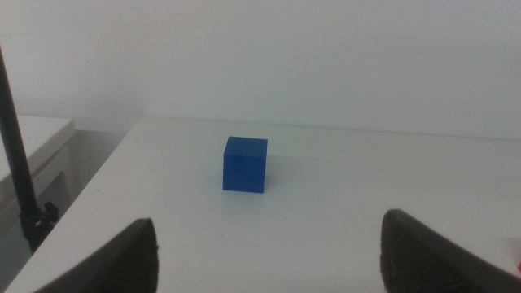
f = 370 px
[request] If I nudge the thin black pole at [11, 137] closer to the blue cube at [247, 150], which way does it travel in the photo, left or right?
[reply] right
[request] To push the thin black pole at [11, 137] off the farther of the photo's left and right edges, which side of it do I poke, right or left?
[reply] left
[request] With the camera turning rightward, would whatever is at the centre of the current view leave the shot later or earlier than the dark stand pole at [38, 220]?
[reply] later
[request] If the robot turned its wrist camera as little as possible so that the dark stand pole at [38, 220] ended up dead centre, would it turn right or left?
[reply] left
